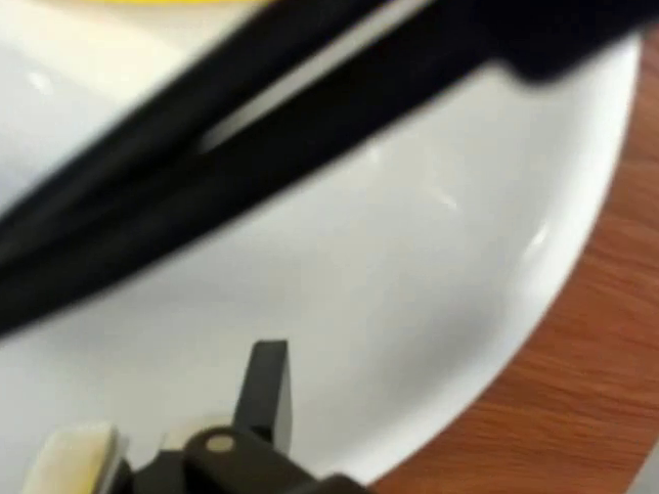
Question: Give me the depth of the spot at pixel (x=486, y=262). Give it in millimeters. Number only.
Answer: 181

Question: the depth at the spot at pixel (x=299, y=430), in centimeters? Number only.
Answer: 19.3

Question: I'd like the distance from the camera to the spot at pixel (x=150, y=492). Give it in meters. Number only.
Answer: 0.111

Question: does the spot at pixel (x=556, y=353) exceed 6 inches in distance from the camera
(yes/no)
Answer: yes

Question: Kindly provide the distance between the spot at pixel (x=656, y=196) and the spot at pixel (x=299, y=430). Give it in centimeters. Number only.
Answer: 17.0

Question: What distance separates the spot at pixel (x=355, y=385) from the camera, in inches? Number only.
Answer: 7.6

